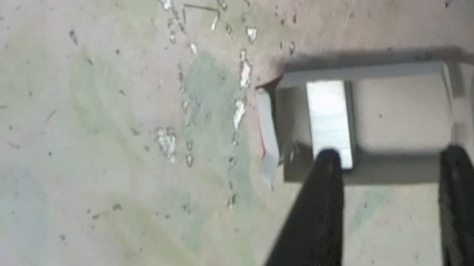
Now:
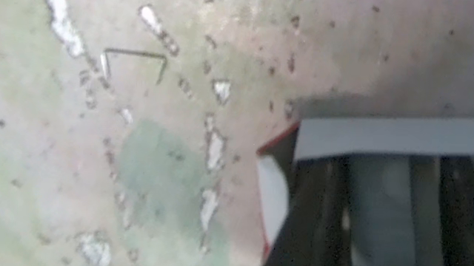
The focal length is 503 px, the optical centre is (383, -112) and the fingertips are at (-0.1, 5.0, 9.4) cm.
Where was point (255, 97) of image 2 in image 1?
[272, 39]
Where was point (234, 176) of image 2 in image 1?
[255, 92]
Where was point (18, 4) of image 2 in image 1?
out of view
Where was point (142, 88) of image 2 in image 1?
[203, 31]
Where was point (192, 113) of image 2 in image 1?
[233, 48]
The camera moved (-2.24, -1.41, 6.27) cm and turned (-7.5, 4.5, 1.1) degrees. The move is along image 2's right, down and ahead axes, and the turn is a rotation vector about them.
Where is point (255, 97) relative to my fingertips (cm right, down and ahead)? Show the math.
Match in image 1: (272, 39)
Lens distortion: small
With the camera's turn undone = (272, 39) rotated by (7.5, -4.5, -1.1) degrees = (236, -26)
Shift in y = -26 − 97 = -123 px
Pixels from centre = -26 − (-112) = 86 px
Depth = (focal length × move down − pixels from centre × move ahead) / shift = (503 × (-1.41) − 86 × 6.27) / (-123) = (-709.23 − 539.22) / (-123) = -1248.45 / (-123) = 10.2 cm
Right of the camera ≈ -2.6 cm
Down from the camera ≈ 4.0 cm
From the fingertips = (right, down, depth) − fingertips = (-2.6, 4.0, 10.2) − (-0.1, 5.0, 9.4) = (-2.5, -1.0, 0.8) cm
Would closing now pinch that exact spot? maybe
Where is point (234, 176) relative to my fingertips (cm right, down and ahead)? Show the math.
Match in image 1: (255, 92)
Lens distortion: small
With the camera's turn undone = (255, 92) rotated by (7.5, -4.5, -1.1) degrees = (222, 25)
Shift in y = 25 − 176 = -151 px
Pixels from centre = 25 − (-112) = 137 px
Depth = (focal length × move down − pixels from centre × move ahead) / shift = (503 × (-1.41) − 137 × 6.27) / (-151) = (-709.23 − 858.99) / (-151) = -1568.22 / (-151) = 10.4 cm
Right of the camera ≈ -3.1 cm
Down from the camera ≈ 5.6 cm
From the fingertips = (right, down, depth) − fingertips = (-3.1, 5.6, 10.4) − (-0.1, 5.0, 9.4) = (-3.0, 0.6, 1.0) cm
Would closing now pinch that exact spot? maybe
